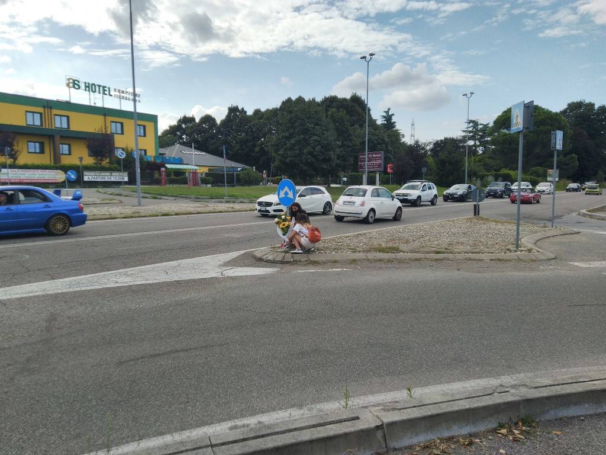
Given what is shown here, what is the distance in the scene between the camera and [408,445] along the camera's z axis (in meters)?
2.98

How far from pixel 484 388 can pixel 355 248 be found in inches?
288

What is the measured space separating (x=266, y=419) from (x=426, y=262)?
7.08 meters

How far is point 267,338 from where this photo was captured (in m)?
4.75

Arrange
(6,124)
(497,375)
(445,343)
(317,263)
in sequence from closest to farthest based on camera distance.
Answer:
(497,375) → (445,343) → (317,263) → (6,124)

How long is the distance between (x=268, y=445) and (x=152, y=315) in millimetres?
3280

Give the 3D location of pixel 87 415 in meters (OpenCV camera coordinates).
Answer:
(-1.56, 1.36, 3.22)

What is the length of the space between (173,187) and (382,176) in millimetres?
32909

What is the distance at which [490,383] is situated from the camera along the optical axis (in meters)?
3.75

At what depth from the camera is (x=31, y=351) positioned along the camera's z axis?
4371 millimetres

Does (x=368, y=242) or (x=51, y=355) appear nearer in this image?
(x=51, y=355)

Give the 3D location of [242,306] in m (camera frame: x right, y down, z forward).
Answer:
(-0.81, 1.06, 5.95)

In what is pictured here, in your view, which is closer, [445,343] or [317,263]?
[445,343]

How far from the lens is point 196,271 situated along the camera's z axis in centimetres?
833

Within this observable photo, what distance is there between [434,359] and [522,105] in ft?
26.1

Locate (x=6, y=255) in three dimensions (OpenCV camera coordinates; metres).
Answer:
(-6.47, 0.61, 9.68)

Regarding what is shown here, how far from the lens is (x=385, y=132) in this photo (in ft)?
251

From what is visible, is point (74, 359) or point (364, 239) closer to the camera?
point (74, 359)

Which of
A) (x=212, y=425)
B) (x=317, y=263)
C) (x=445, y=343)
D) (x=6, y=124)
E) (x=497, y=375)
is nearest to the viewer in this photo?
(x=212, y=425)

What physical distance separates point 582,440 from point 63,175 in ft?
153

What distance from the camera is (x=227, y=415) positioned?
3234 millimetres

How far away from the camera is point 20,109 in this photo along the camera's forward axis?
5056 cm

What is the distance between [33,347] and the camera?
4.46m
